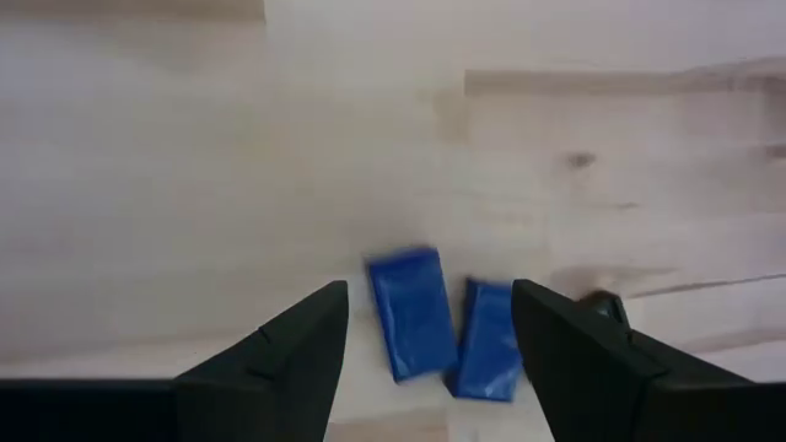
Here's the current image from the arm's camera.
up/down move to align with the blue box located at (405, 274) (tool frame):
3.0 centimeters down.
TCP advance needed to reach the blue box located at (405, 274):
7.1 centimeters.
